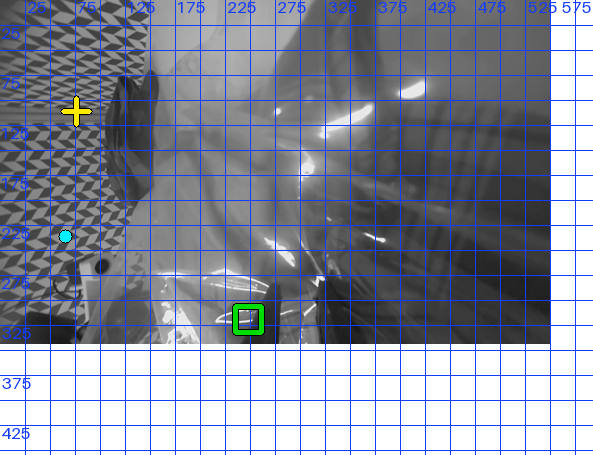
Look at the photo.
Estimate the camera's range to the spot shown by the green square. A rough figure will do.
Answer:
151 millimetres
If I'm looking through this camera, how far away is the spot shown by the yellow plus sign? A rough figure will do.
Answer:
592 millimetres
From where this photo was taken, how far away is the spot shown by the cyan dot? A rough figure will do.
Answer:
573 millimetres
